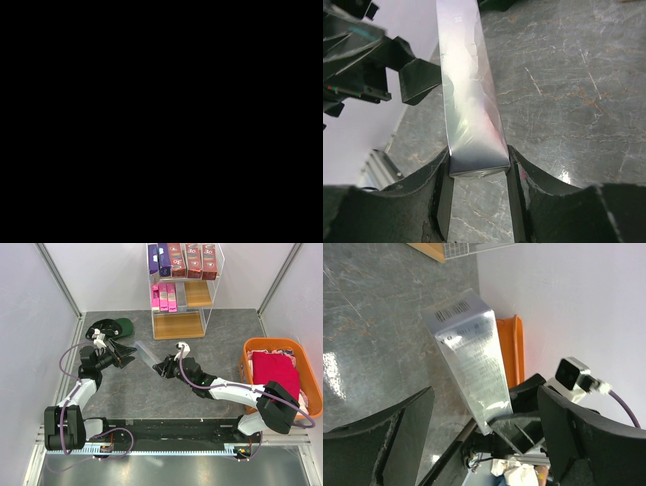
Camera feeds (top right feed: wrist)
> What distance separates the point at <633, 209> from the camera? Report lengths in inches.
1.2 inches
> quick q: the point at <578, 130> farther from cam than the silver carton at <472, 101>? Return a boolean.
true
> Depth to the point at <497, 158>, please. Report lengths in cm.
11.7 centimeters
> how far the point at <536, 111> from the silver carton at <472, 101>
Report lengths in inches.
8.4 inches
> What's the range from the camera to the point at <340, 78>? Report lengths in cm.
19.1 centimeters
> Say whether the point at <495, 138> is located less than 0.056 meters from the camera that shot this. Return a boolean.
false
